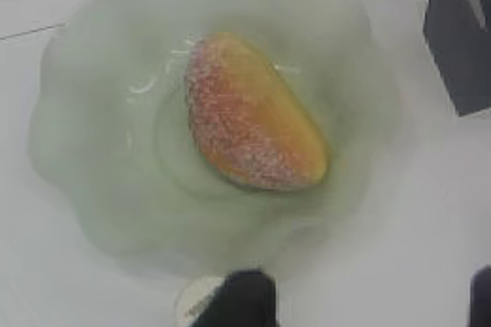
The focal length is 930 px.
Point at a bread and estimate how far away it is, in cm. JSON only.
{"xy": [259, 137], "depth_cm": 55.1}
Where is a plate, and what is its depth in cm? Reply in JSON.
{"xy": [112, 140], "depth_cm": 59.6}
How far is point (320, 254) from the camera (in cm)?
58.4
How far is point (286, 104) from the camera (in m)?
0.566
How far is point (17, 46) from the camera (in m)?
0.650
